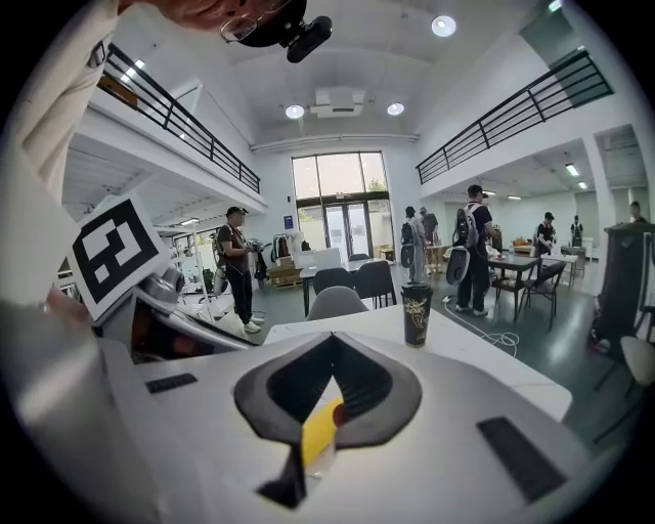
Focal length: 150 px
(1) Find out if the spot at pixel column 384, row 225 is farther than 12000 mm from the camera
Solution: No
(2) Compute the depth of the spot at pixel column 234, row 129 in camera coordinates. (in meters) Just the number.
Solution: 3.328
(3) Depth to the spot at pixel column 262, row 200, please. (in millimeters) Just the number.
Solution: 4784
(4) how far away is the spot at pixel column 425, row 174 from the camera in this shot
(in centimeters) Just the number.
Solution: 471.9
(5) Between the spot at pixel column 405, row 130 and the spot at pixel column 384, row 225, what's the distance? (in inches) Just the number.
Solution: 150.8
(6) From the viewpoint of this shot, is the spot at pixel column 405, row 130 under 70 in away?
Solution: No
